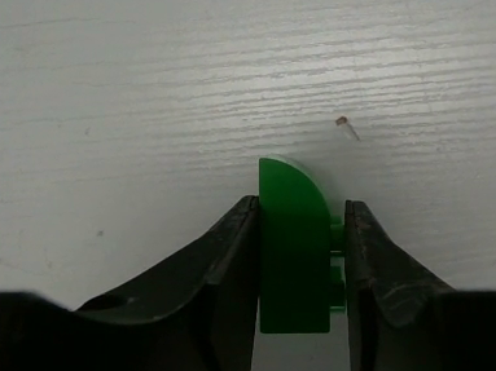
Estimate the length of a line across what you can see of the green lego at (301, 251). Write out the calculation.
Real size ≈ 4.6 cm
Endpoints: (301, 169), (301, 332)
Size in the image = 332 - 169 = 163 px
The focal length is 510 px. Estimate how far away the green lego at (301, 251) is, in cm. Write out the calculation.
Depth = focal length · real size / size in the image = 510 · 4.6 / 163 = 14.4 cm
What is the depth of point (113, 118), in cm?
16.7
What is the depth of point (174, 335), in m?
0.062
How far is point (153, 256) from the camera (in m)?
0.167
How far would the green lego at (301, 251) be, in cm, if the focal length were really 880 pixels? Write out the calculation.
Depth = focal length · real size / size in the image = 880 · 4.6 / 163 = 24.8 cm
